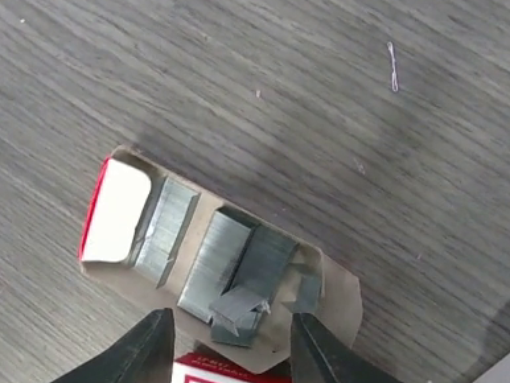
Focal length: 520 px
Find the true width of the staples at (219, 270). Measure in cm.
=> 1.2 cm, roughly.
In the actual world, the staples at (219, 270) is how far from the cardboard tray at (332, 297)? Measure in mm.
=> Somewhere around 35 mm.
